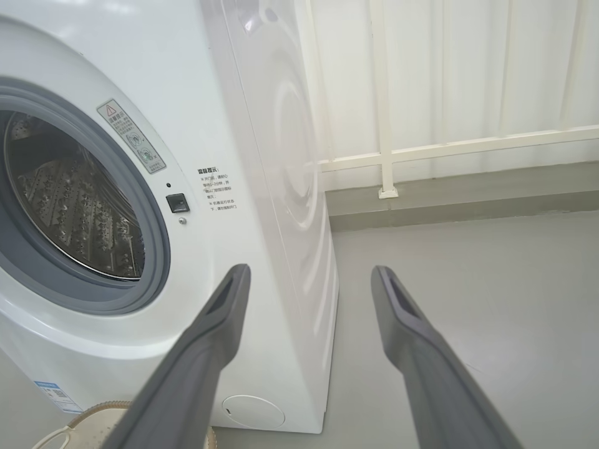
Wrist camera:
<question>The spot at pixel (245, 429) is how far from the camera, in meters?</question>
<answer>Depth: 0.550 m.</answer>
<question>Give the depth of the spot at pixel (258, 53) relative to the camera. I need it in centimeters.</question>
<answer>I'd say 35.9 cm.</answer>
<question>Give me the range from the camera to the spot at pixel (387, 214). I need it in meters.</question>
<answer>That's 1.150 m.</answer>
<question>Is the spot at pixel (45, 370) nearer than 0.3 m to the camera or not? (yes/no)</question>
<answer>No.</answer>
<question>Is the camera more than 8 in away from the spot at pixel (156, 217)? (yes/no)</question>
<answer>Yes.</answer>
